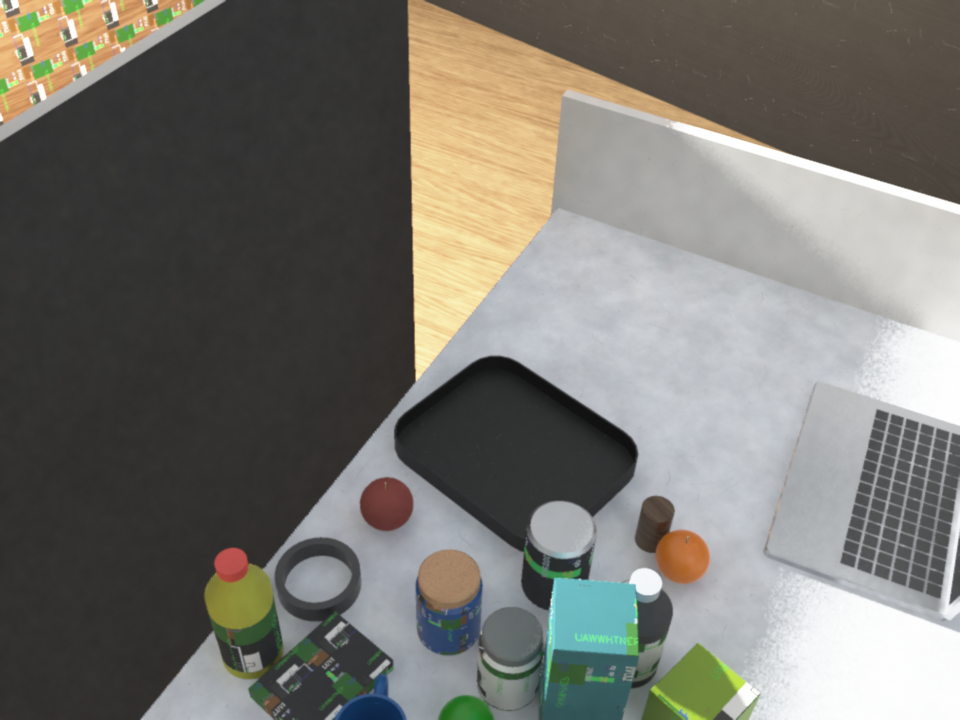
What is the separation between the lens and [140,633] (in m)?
1.541

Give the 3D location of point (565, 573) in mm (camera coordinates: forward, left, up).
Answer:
(1086, -89, -223)

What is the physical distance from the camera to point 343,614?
3.717 feet

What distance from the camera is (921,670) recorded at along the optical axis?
1.105m

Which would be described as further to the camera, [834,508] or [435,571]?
[834,508]

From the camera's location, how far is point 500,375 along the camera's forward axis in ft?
4.574

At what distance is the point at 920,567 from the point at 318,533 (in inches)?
27.22

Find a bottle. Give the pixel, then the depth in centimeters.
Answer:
[243, 616], 99.4 centimeters

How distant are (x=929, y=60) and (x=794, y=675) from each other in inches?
95.26

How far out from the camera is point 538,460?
129.1cm

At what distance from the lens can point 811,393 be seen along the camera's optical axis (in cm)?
138.8

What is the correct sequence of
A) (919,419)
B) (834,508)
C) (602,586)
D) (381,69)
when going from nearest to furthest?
1. (602,586)
2. (834,508)
3. (919,419)
4. (381,69)

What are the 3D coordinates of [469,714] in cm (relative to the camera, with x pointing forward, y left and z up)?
(99.6, 1.0, -34.0)

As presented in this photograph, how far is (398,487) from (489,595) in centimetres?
16.0

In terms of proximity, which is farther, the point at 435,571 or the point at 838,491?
the point at 838,491

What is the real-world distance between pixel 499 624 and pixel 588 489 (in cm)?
29.0

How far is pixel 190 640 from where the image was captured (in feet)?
5.540

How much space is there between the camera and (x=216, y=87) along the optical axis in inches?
49.16
